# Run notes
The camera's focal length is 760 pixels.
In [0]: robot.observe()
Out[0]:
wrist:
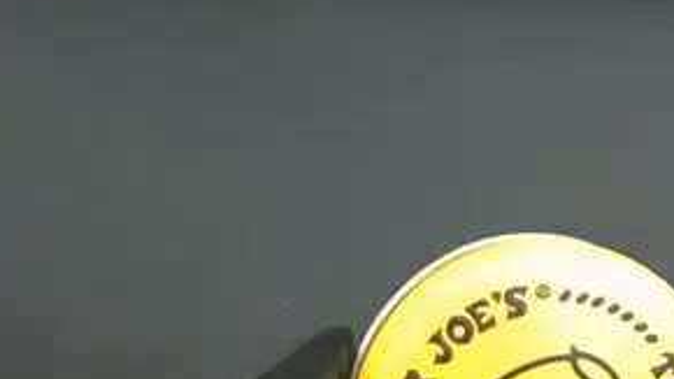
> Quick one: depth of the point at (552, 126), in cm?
32.1 centimeters
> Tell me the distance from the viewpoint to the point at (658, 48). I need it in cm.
33.8 centimeters
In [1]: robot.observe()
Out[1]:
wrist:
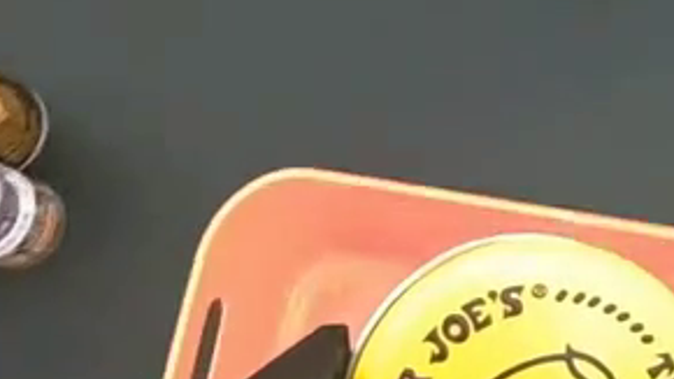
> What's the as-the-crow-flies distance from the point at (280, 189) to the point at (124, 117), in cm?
14.0 centimeters
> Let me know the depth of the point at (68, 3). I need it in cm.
40.6 centimeters
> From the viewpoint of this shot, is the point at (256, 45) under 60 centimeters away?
yes
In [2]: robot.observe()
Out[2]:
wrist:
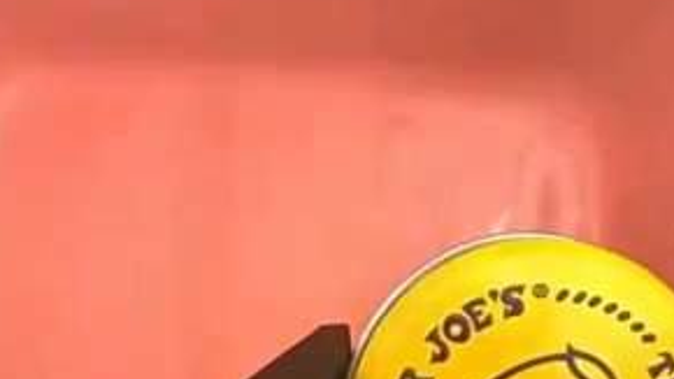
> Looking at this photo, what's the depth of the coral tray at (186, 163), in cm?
21.6 centimeters
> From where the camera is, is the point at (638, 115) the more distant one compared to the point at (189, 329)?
no
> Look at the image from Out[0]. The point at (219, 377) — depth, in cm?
28.0 centimeters
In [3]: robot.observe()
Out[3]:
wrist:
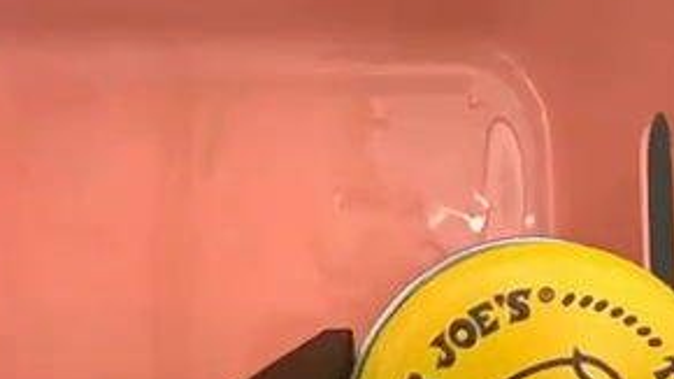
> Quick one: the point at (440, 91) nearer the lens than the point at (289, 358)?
no
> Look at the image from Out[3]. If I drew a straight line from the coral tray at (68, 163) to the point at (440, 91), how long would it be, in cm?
10.2 centimeters
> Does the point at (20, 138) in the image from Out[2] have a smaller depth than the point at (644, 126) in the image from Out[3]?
no
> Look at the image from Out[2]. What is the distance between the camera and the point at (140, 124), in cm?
21.9 centimeters
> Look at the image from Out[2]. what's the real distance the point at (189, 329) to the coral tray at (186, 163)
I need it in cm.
4.5 centimeters
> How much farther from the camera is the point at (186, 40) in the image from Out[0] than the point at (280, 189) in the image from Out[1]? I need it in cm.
4.9 centimeters
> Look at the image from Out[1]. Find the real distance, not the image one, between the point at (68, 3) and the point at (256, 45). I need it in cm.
9.9 centimeters
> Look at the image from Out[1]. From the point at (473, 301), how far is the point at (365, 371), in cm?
1.6 centimeters
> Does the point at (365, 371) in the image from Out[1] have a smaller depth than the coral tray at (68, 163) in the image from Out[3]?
yes
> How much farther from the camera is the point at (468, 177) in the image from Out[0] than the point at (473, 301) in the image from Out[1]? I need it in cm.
22.1 centimeters
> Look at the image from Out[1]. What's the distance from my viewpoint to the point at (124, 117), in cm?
38.4 centimeters
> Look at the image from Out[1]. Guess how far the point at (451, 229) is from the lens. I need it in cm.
28.0 centimeters
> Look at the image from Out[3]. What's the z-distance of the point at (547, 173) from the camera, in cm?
19.9 centimeters
